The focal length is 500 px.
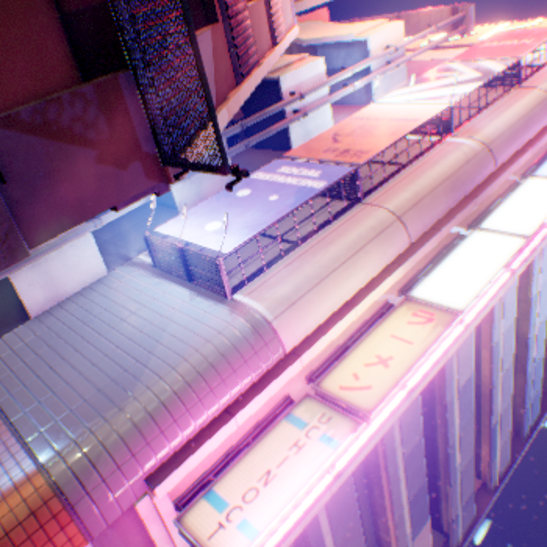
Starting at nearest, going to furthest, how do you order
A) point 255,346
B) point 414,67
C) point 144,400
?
1. point 144,400
2. point 255,346
3. point 414,67

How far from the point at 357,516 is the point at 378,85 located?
46.1 ft

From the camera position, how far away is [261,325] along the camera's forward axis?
953 cm

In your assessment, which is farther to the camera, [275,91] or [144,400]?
[275,91]

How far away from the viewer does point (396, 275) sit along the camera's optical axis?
11502 mm

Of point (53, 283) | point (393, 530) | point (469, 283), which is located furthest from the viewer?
point (393, 530)

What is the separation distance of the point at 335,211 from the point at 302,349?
413 centimetres

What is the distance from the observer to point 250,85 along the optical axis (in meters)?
9.34

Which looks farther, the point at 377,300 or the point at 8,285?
the point at 8,285

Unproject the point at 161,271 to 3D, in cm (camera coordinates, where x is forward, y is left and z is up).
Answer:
(1167, 269, 7)

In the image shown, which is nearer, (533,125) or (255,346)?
(255,346)

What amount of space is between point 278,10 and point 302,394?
9.56m

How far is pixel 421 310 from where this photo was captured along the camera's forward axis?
37.5ft

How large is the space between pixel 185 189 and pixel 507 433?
1688 centimetres

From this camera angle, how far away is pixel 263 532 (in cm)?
772

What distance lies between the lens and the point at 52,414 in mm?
8189

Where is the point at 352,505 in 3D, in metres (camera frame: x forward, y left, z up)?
(13.06, -1.93, -5.84)

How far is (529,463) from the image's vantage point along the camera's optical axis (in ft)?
212

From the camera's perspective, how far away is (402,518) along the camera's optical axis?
15658 millimetres

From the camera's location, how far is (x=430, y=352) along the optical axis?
412 inches

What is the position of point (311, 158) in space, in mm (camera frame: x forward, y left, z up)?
(13331, -965, 3072)

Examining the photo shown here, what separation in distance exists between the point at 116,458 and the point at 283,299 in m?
4.23

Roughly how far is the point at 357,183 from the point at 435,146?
12.2 ft
